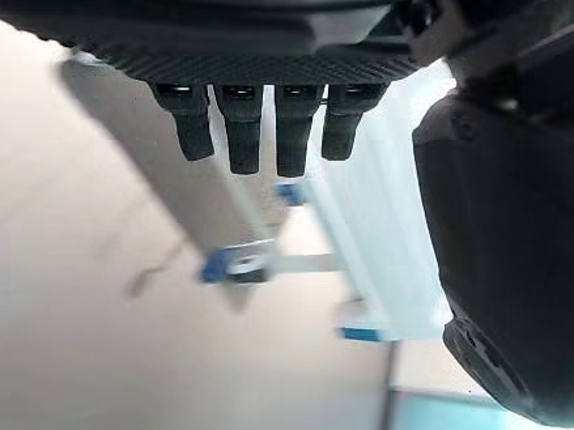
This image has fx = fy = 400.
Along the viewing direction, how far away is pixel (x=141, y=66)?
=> ~73 millimeters
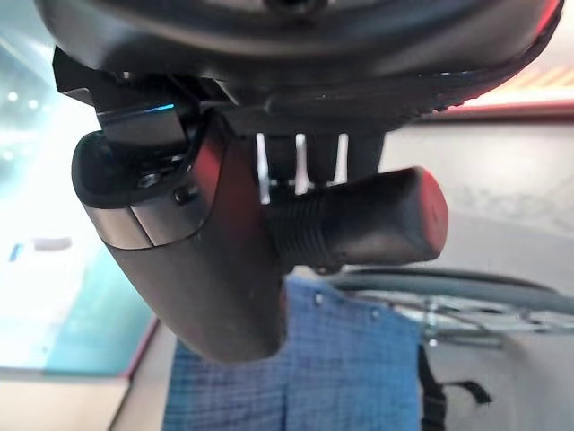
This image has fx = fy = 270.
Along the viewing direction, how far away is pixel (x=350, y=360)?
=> ~238 millimeters
